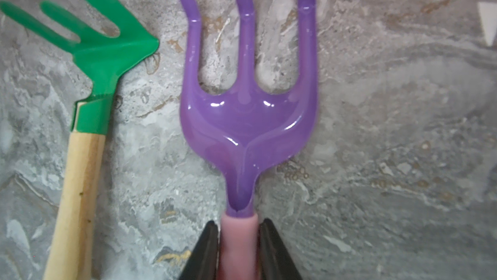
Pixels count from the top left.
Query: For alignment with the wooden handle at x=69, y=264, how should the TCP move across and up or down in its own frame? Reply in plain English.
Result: I'd say 91 millimeters left and 23 millimeters down.
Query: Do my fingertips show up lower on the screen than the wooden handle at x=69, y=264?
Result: No.
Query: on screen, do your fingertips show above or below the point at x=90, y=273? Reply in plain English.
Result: The fingertips appear above the point at x=90, y=273 in the camera image.
